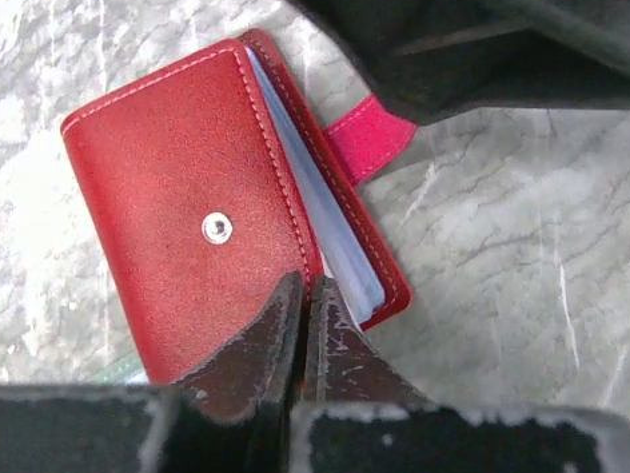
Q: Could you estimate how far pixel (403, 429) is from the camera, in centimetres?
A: About 3.3 centimeters
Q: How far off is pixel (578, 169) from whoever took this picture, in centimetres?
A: About 17.4 centimeters
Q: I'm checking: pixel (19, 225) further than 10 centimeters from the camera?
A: Yep
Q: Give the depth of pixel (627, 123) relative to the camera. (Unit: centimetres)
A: About 17.1 centimeters
